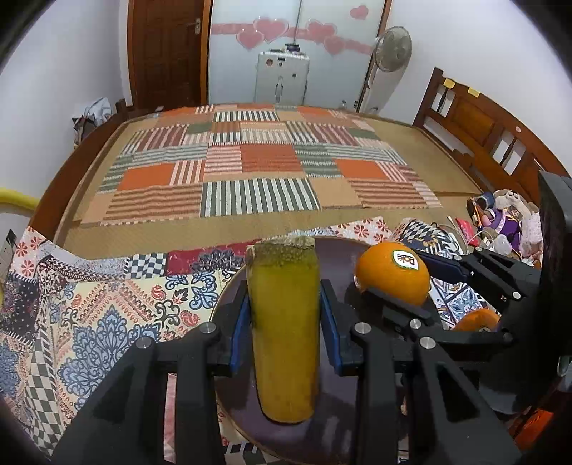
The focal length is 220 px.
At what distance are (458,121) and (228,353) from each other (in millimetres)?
1579

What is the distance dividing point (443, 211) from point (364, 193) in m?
0.334

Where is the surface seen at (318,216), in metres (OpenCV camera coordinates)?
(0.076, -0.034, 0.521)

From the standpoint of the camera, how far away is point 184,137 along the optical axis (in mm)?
706

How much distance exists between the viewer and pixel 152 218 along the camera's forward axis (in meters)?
0.450

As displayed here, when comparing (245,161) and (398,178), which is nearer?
(245,161)

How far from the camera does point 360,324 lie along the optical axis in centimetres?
7.6

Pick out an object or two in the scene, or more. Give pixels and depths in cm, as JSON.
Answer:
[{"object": "patterned cloth", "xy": [107, 304], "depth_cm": 15.1}, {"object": "striped mat", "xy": [250, 171], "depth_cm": 60.3}, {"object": "dark purple plate", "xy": [343, 250], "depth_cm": 20.0}]

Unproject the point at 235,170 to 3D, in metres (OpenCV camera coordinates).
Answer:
(-0.147, -0.171, 0.599)

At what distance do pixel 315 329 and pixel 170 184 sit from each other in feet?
1.887

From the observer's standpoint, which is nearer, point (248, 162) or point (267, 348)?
point (267, 348)

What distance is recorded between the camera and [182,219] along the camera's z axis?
46.0cm

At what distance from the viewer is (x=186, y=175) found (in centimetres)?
56.3

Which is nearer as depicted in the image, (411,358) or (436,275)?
(411,358)

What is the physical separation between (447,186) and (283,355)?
102.1 centimetres

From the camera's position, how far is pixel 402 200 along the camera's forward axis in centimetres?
62.2

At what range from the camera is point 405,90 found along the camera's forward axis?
4.327ft

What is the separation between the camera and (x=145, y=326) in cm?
14.8
